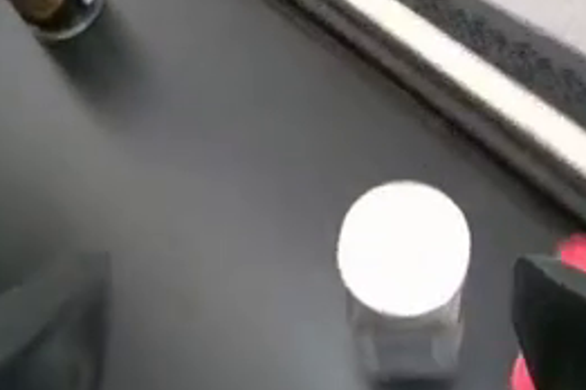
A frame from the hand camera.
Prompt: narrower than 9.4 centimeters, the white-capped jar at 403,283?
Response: yes

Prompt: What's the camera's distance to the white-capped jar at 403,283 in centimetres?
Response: 24.6 centimeters or so.

